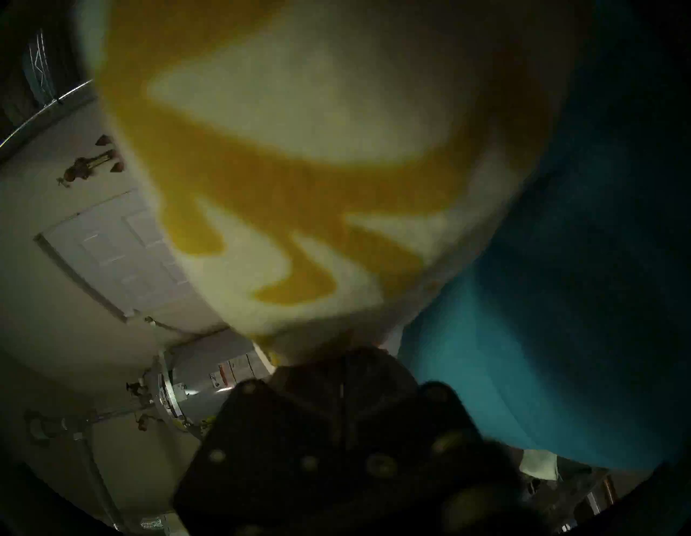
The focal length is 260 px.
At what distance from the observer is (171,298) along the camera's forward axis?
1.60 meters

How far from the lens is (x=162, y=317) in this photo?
5.425ft

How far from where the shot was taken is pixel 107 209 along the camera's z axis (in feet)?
3.36

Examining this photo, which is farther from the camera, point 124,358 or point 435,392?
point 124,358

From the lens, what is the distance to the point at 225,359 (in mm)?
1680

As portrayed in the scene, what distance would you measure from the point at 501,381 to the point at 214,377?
1.89 metres

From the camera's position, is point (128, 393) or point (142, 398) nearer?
point (142, 398)

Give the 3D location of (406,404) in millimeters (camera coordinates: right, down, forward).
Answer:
(18, 39, 71)

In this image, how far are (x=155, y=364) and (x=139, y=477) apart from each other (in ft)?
3.29

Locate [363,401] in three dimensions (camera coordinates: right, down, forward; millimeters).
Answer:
(6, 39, 74)

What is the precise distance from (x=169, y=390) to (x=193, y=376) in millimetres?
185

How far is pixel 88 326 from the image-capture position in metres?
1.40

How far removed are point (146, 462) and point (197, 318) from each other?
129.2 cm

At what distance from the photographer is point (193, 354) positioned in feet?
5.71

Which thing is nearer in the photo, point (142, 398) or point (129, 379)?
point (142, 398)

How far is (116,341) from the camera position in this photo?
5.286 feet

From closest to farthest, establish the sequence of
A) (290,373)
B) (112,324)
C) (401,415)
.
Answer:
(401,415)
(290,373)
(112,324)

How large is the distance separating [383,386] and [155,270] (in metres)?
1.72

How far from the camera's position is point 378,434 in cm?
6.1

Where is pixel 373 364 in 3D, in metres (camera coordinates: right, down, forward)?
(0.011, 0.035, 0.091)

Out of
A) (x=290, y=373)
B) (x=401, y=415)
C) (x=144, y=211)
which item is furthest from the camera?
(x=144, y=211)

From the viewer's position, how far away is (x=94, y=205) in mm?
965

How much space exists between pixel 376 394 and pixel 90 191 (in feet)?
4.58
